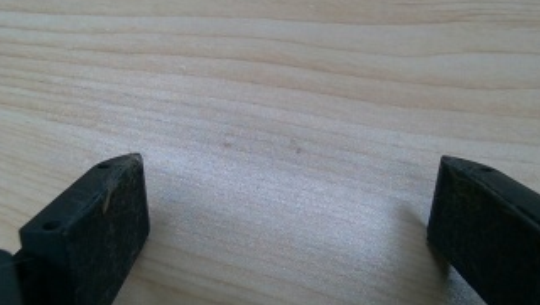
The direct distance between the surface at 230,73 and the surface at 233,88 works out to 7 millimetres.
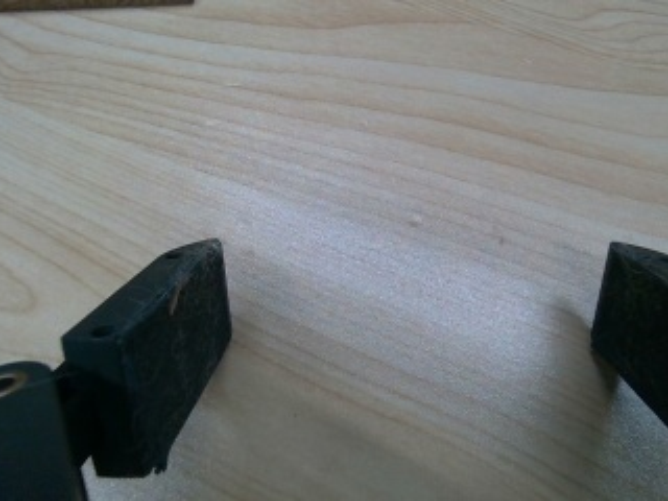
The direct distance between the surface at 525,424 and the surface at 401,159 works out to 76 millimetres.
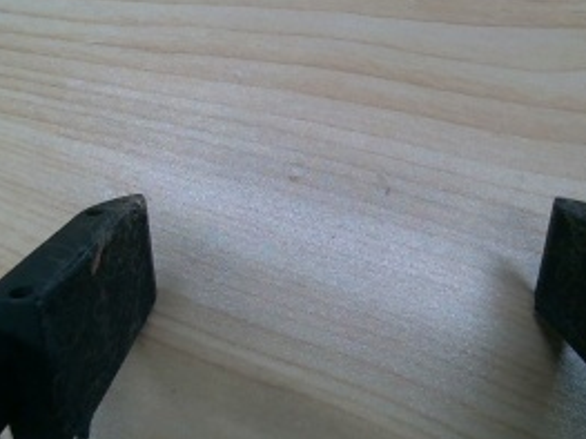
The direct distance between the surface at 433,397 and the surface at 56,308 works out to 75 millimetres.
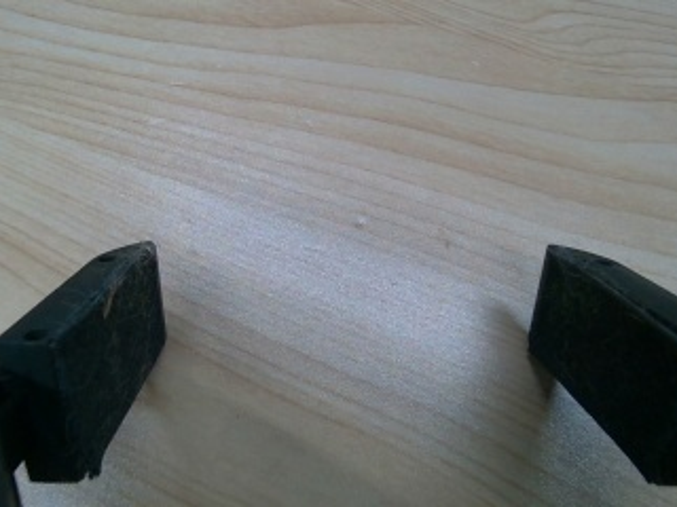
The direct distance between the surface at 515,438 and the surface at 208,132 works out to 113 millimetres.
